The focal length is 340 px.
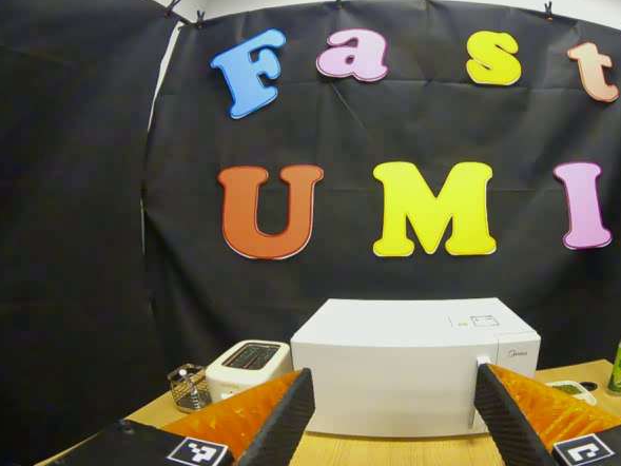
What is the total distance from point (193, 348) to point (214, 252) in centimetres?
36.9

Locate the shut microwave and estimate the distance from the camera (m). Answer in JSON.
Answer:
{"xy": [411, 367], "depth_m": 0.464}

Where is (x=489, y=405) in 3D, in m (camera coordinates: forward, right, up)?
(0.111, 0.070, -0.085)

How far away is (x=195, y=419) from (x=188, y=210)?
37.76 inches

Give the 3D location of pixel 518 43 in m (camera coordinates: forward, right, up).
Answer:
(0.784, 0.631, 0.721)

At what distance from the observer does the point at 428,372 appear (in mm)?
458

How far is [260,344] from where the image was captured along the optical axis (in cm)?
69.6

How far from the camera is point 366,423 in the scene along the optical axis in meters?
0.496

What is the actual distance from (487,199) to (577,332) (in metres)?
0.546

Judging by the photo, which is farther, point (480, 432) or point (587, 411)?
point (480, 432)

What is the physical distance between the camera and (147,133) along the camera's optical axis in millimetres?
985

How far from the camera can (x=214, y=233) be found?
978 millimetres

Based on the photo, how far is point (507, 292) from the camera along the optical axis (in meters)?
0.791

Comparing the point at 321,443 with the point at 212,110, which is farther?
the point at 212,110

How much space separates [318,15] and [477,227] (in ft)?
3.146

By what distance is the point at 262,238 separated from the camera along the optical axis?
0.954 m

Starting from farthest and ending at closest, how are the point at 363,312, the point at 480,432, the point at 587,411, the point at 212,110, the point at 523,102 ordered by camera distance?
the point at 212,110, the point at 523,102, the point at 363,312, the point at 480,432, the point at 587,411

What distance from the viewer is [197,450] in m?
0.075
